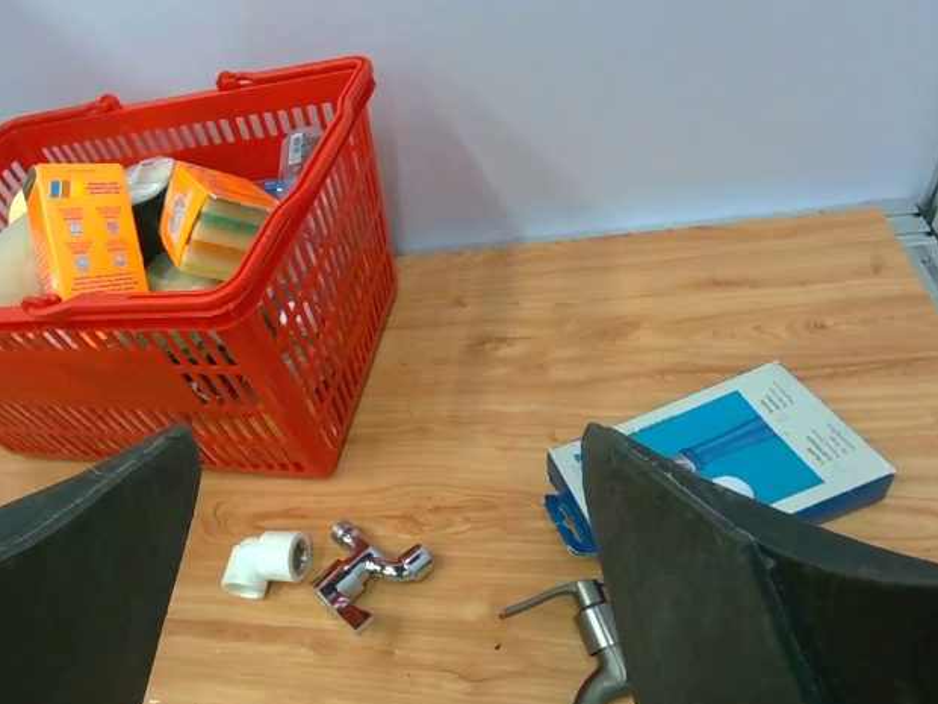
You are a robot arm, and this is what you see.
If the grey tap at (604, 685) and the white elbow fitting traded places in a tray, with the grey tap moving to where the white elbow fitting is, which way in the image would the grey tap move, left or right?
Answer: Left
To separate the white elbow fitting from the grey tap by inserting the gripper between them, on which side of the grey tap does it enter in the image, right or left?
Answer: Left
